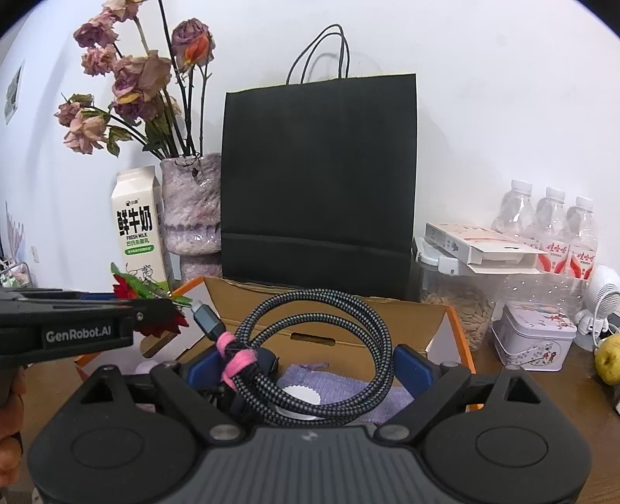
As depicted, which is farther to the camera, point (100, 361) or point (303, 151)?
point (303, 151)

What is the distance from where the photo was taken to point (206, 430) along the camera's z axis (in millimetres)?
55

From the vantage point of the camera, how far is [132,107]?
0.870 ft

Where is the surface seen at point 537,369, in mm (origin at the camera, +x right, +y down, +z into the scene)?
(290, 116, 273)

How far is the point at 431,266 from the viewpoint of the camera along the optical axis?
0.980 ft

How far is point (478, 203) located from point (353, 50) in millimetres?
299

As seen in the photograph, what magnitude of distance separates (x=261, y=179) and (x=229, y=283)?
0.467 ft

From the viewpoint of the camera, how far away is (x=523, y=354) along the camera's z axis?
27.2 centimetres

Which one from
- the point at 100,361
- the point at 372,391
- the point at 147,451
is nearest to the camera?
the point at 147,451

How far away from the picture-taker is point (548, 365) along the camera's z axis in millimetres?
266

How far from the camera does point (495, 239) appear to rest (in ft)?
0.91

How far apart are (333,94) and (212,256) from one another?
28.3 centimetres

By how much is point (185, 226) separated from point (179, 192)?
50 mm

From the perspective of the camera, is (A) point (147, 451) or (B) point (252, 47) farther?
(B) point (252, 47)

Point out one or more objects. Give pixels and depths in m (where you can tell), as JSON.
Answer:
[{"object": "lilac cloth", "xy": [341, 384], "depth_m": 0.276}, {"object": "coiled braided cable", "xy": [322, 349]}]

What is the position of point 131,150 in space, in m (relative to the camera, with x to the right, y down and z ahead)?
(-0.417, -0.299, 0.522)

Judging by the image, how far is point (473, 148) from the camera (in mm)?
335

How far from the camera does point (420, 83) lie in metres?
0.32
